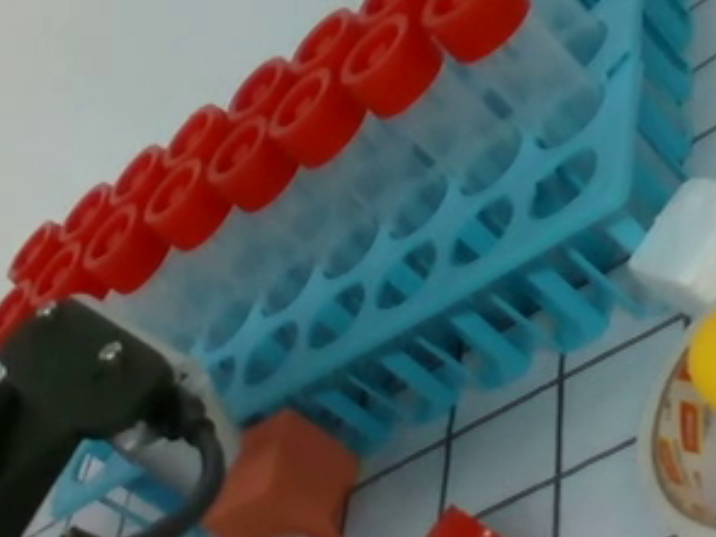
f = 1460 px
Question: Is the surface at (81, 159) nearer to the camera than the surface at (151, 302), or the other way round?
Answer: the surface at (151, 302)

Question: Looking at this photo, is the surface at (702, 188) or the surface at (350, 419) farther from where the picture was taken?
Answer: the surface at (350, 419)

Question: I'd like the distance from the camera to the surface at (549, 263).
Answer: around 15.3 in

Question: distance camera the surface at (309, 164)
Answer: around 15.9 in

